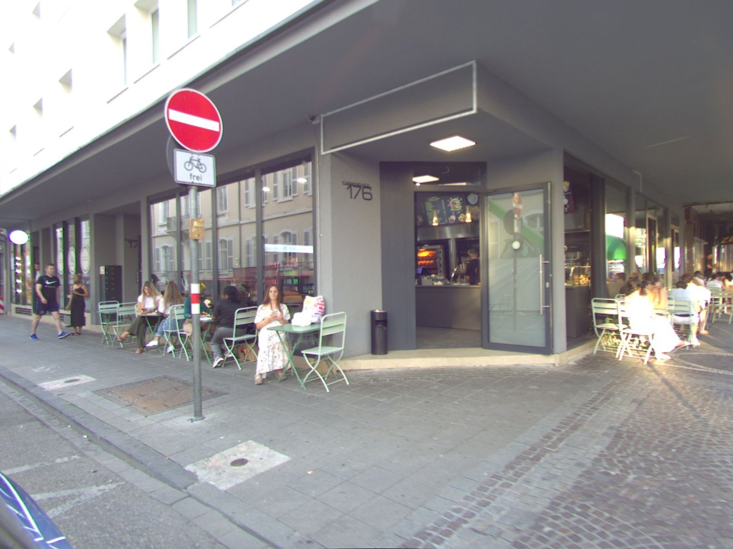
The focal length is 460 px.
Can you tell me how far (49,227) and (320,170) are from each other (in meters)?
13.1

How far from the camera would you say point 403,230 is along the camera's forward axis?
22.4ft

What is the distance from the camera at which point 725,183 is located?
11.4 metres

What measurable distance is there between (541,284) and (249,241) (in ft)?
27.9

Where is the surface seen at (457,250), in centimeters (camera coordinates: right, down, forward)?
(245, -61, 1214)

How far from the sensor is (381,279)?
22.2ft

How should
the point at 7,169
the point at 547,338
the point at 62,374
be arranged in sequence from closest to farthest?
the point at 547,338, the point at 62,374, the point at 7,169

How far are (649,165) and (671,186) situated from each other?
322cm

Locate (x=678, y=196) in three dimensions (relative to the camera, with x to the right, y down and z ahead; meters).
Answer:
(9.28, -2.27, 13.27)

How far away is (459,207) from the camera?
11.0 m

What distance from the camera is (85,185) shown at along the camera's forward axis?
1086 centimetres

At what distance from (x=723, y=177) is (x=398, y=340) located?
31.2 feet

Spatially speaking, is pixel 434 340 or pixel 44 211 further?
pixel 44 211

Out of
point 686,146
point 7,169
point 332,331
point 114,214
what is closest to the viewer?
point 332,331

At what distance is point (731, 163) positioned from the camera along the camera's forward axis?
9304 mm

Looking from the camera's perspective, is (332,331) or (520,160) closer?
(332,331)

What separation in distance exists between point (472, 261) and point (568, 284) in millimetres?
5705

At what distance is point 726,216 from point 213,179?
20869 mm

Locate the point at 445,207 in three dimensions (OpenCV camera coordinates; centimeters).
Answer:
(197, -161, 1123)

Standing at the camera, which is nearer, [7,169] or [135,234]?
[135,234]

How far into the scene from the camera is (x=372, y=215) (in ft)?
21.8

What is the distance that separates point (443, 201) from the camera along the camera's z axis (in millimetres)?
11194

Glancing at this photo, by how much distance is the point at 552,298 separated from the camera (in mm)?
6124
